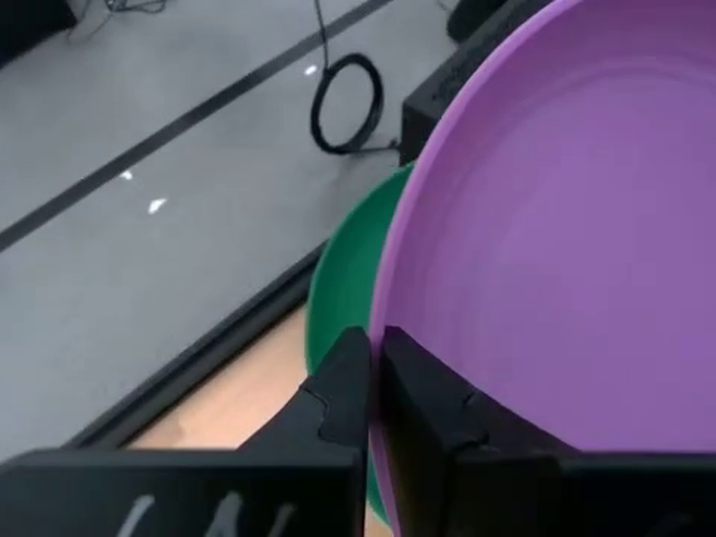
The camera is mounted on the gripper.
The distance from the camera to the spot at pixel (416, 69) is one thousand six hundred eighty millimetres.
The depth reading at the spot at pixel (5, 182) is one thousand five hundred twenty-four millimetres.
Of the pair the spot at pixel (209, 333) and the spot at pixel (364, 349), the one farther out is the spot at pixel (209, 333).
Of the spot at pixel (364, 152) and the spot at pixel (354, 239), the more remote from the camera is the spot at pixel (364, 152).
